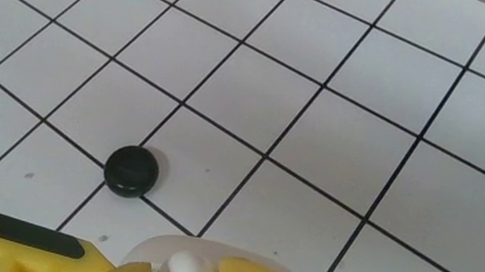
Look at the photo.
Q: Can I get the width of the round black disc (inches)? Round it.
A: 2 inches
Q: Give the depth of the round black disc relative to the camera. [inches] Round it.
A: 18 inches
